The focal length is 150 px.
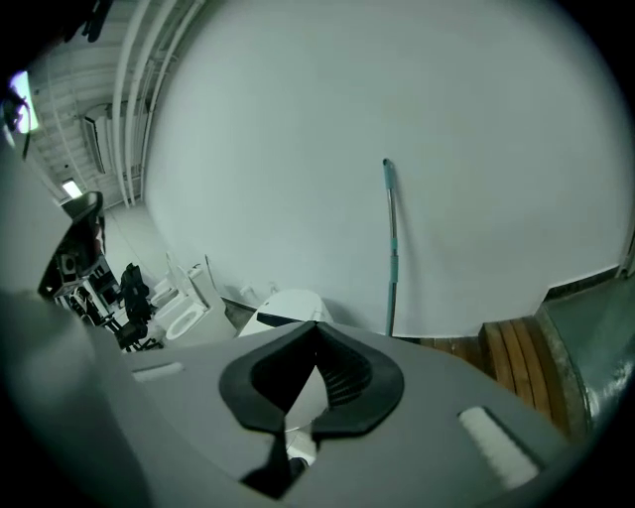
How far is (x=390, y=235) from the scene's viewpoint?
0.520 metres

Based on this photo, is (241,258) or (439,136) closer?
(439,136)

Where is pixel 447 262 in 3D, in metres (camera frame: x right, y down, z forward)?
(0.501, 0.063, 0.470)

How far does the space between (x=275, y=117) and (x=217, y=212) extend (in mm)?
739

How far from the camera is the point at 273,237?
0.797 m

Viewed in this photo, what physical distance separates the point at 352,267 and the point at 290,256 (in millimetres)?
342

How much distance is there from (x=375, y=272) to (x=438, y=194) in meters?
0.388

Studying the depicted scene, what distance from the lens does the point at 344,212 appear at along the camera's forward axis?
22.36 inches

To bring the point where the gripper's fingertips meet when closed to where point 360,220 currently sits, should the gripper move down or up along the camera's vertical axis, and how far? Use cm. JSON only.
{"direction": "up", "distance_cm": 15.0}

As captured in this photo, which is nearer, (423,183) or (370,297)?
(423,183)

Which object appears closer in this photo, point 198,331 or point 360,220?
point 360,220

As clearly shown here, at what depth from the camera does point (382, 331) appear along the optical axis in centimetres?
76.0

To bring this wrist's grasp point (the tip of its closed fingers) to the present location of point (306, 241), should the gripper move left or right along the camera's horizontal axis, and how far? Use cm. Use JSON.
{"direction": "left", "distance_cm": 5.0}

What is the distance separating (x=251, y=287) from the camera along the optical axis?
1.131m

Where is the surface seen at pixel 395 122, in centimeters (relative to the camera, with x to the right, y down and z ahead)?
(23.3, -37.2, 34.5)

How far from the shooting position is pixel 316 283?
0.813 m

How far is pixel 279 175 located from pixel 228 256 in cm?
81.8

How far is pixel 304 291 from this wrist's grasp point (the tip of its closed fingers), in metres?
0.630

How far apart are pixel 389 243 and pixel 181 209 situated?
71.19 inches

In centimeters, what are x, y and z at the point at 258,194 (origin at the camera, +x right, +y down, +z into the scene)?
(-29.9, -25.7, 70.3)

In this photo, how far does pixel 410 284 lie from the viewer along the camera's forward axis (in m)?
0.584

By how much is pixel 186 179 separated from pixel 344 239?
1.346 meters

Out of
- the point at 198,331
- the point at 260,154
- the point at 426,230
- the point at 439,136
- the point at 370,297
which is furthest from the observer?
the point at 198,331

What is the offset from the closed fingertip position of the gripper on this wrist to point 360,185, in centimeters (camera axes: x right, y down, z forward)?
(15.5, -26.5, 38.3)

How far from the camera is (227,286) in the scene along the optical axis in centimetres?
135.6

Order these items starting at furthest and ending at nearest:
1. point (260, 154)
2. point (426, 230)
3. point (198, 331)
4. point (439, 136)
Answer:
point (198, 331) → point (260, 154) → point (426, 230) → point (439, 136)

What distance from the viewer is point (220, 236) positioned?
1.021 metres
